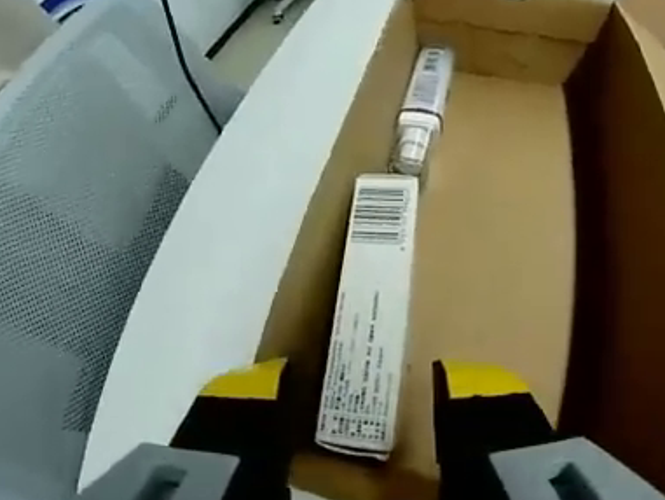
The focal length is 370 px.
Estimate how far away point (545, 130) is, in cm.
24.1
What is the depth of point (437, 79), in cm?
24.6
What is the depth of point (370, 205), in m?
0.165
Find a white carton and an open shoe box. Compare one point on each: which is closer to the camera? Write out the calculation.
White carton: pixel (370, 313), depth ≈ 13.4 cm
Open shoe box: pixel (501, 208), depth ≈ 21.5 cm
Depths: 13.4 < 21.5
Closer: white carton
